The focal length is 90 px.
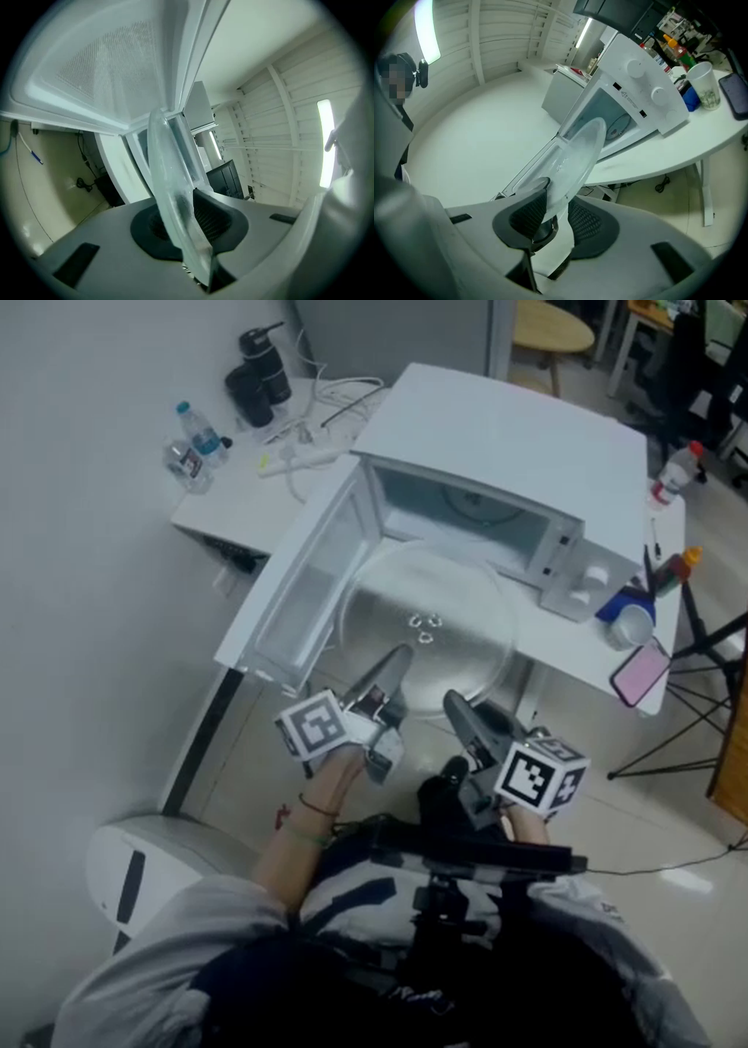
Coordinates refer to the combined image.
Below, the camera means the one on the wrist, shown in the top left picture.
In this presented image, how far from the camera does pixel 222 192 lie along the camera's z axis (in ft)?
3.885

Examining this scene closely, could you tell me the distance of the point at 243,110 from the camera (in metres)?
1.900

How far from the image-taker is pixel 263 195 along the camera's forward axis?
2.117 meters

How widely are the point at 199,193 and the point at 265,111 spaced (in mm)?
2175

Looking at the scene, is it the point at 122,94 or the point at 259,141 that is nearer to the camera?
the point at 122,94

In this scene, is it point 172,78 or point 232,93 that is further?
point 232,93

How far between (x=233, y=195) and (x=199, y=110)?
1.326 meters

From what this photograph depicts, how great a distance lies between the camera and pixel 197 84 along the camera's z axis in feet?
2.719

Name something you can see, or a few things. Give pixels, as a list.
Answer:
- plate (170, 176)

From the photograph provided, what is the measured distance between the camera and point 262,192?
212.0 cm

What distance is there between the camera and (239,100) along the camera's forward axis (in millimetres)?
1735

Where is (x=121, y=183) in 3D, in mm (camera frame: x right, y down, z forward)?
(-198, 101, 220)

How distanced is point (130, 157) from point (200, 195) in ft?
1.137

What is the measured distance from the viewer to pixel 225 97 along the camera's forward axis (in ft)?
5.109

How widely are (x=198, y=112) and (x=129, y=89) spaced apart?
862 mm

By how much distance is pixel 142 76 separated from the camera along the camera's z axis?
10.0cm

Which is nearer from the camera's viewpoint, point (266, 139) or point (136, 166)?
point (136, 166)

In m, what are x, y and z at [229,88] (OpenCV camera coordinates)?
(0.843, -1.220, 1.470)
